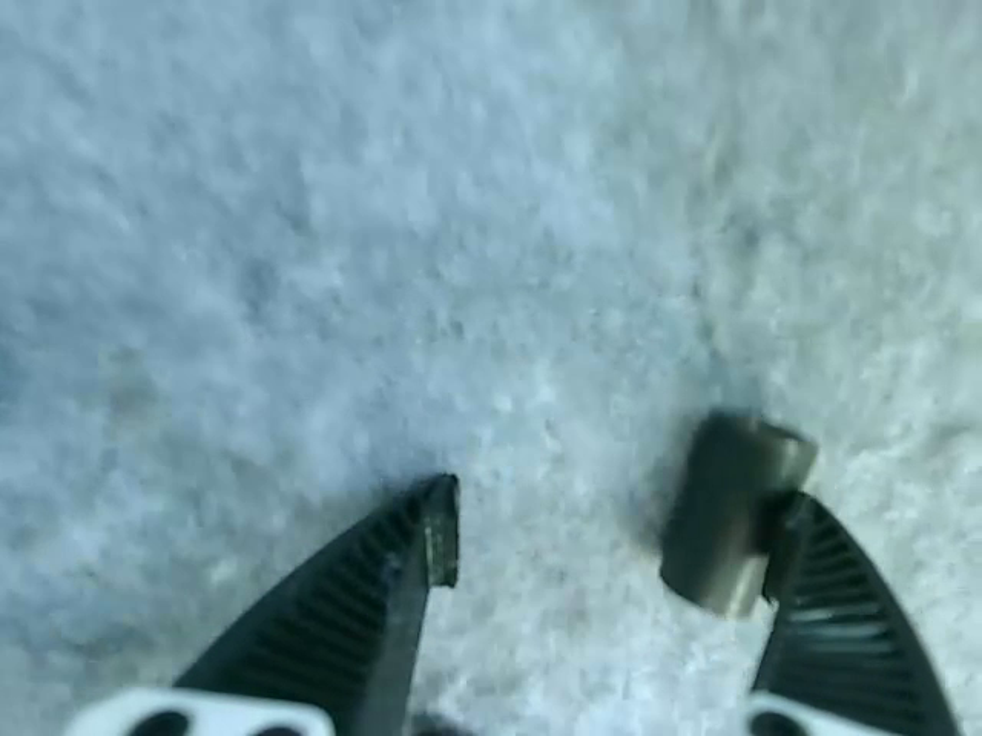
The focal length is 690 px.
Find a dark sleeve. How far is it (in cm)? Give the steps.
Position in the image: (734, 514)
Edges: (694, 603), (764, 420)
Size in pixels = √((764 − 694)² + (603 − 420)²) = 196 px
True size ≈ 3.5 cm
Distance from the camera = focal length × true size ÷ size in pixels = 690 × 3.5 ÷ 196 = 12.3 cm
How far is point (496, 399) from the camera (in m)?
0.120
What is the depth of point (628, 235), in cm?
11.7
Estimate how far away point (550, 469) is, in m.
0.125
